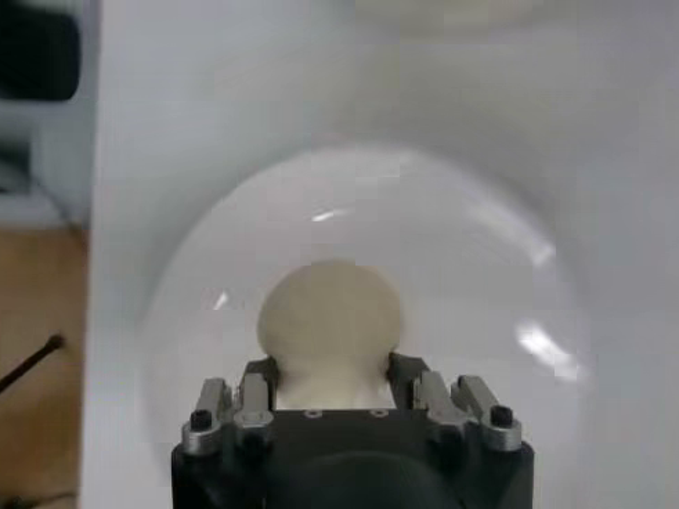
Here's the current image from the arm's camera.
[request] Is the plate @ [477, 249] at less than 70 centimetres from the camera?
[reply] yes
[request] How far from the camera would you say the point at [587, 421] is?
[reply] The z-distance from the camera to the point at [587, 421] is 35.6 centimetres.
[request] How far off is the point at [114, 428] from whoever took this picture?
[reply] The depth of the point at [114, 428] is 31.8 centimetres.
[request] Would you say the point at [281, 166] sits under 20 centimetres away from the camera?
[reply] no
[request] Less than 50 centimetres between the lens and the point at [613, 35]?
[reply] yes
